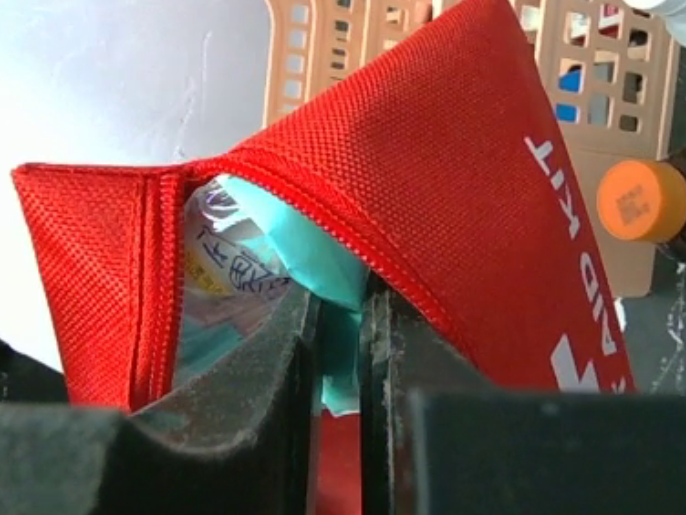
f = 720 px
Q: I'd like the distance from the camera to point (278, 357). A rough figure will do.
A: Point (278, 357) sits about 97 millimeters away.
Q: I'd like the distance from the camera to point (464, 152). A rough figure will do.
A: Point (464, 152) sits about 139 millimeters away.
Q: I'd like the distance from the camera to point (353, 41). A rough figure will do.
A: Point (353, 41) sits about 519 millimeters away.
